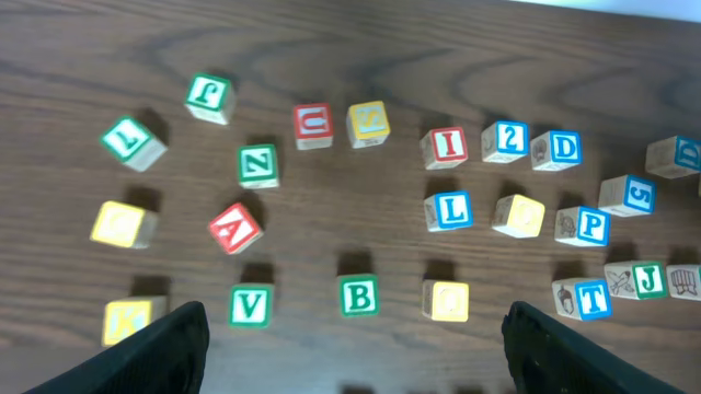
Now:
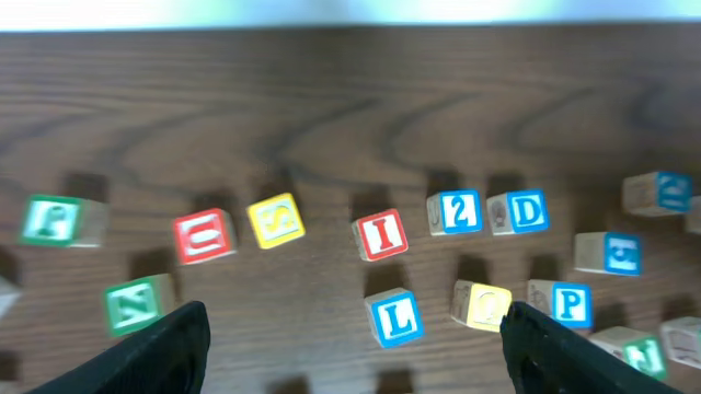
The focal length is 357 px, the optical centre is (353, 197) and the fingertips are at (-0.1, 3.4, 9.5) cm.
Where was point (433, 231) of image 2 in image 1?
[485, 156]
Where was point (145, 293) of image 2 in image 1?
[267, 155]
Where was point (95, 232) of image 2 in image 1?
[228, 113]
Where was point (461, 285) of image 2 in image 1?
[503, 200]
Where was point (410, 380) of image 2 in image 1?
[453, 270]
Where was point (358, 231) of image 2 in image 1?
[429, 140]
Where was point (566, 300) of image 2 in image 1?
[589, 222]
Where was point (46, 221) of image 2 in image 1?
[202, 92]
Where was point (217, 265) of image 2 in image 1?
[313, 154]
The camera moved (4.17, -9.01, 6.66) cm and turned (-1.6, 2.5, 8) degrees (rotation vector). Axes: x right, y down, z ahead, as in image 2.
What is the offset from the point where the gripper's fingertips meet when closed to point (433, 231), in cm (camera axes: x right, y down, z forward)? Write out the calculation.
Match in image 1: (485, 156)
Lens distortion: small
Without the rotation = (485, 156) rotated by (1.6, -2.5, -8) degrees = (461, 130)
Parallax in y = 130 - 231 = -101 px
Pixels from centre = 130 - 197 = -67 px
Depth = (focal length * move down - pixels from centre * move ahead) / parallax = (357 * (-9.01) - (-67) * 6.66) / (-101) = (-3216.57 - (-446.22)) / (-101) = -2770.35 / (-101) = 27.4 cm
Right of the camera = (x - centre x) * depth / focal length = (433 - 353) * 27.4 / 357 = 6.1 cm
Down from the camera = (y - centre y) * depth / focal length = (231 - 197) * 27.4 / 357 = 2.6 cm
Offset = (right, down, depth) - fingertips = (6.1, 2.6, 27.4) - (-0.1, 3.4, 9.5) = (6.2, -0.8, 17.9) cm
Between the fingers? no
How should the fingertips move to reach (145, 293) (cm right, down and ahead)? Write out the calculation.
Match in image 1: (267, 155)
Lens distortion: small
Without the rotation = (267, 155) rotated by (1.6, -2.5, -8) degrees = (244, 158)
Parallax in y = 158 - 293 = -135 px
Pixels from centre = 158 - 197 = -39 px
Depth = (focal length * move down - pixels from centre * move ahead) / parallax = (357 * (-9.01) - (-39) * 6.66) / (-135) = (-3216.57 - (-259.74)) / (-135) = -2956.83 / (-135) = 21.9 cm
Right of the camera ≈ -12.9 cm
Down from the camera ≈ 6.0 cm
Offset = (right, down, depth) - fingertips = (-12.9, 6.0, 21.9) - (-0.1, 3.4, 9.5) = (-12.8, 2.6, 12.4) cm
Between the fingers? no
